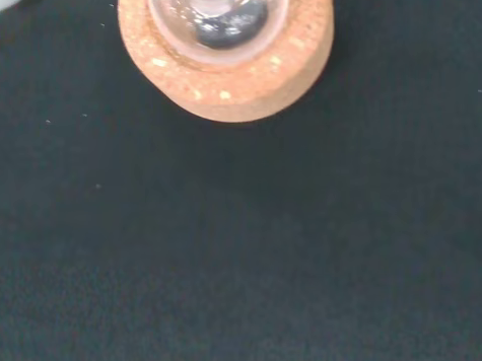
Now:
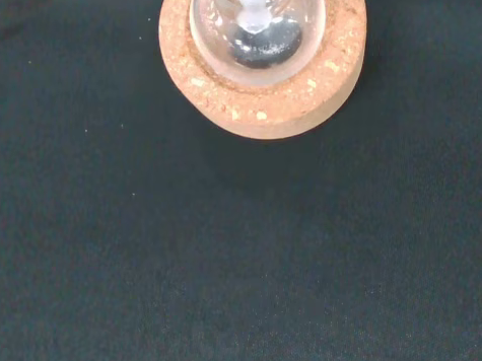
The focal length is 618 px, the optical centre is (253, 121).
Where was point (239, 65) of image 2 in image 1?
[202, 45]
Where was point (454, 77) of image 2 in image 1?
[427, 54]
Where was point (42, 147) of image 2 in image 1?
[3, 140]
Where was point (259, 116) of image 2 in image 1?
[222, 95]
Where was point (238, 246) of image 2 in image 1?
[208, 236]
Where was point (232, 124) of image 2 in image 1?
[196, 104]
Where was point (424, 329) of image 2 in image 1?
[401, 316]
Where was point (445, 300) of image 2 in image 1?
[423, 285]
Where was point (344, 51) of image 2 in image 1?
[308, 26]
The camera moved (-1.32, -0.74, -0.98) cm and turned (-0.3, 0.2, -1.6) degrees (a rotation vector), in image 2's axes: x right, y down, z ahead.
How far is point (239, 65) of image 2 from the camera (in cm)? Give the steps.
In image 1: (202, 45)
Lens distortion: small
Corrected for the turn = (202, 45) rotated by (0.3, -0.2, 1.6) degrees = (202, 40)
Parallax in x = 202 - 239 = -37 px
Pixels from centre = 202 - 253 = -51 px
Depth = (focal length * move right - pixels from centre * move ahead) / parallax = (618 * (-1.32) - (-51) * (-0.98)) / (-37) = (-815.76 - 49.98) / (-37) = -865.74 / (-37) = 23.4 cm
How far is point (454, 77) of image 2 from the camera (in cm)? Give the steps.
In image 1: (427, 54)
Lens distortion: small
Corrected for the turn = (427, 54) rotated by (0.3, -0.2, 1.6) degrees = (427, 56)
Parallax in x = 427 - 454 = -27 px
Pixels from centre = 427 - 253 = 174 px
Depth = (focal length * move right - pixels from centre * move ahead) / parallax = (618 * (-1.32) - 174 * (-0.98)) / (-27) = (-815.76 - (-170.52)) / (-27) = -645.24 / (-27) = 23.9 cm
